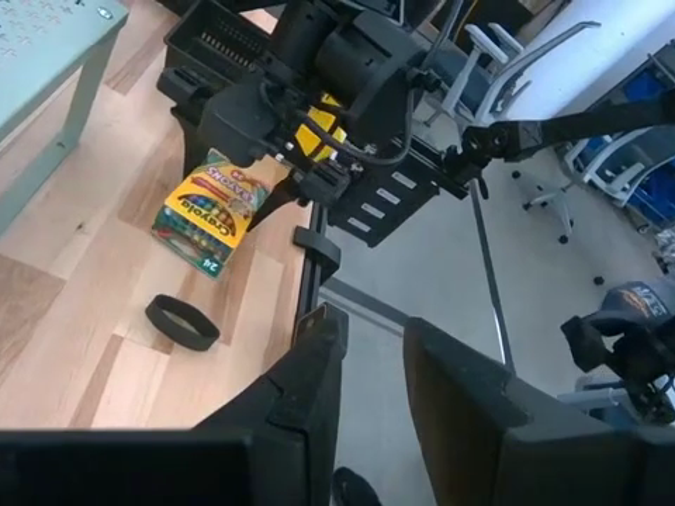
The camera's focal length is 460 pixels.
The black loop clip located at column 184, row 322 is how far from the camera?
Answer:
35.8 centimeters.
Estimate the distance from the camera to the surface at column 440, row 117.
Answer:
298.0 centimeters.
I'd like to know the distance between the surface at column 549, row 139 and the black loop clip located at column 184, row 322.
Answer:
60.6 centimeters.
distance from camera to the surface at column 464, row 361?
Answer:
8.0 centimeters.
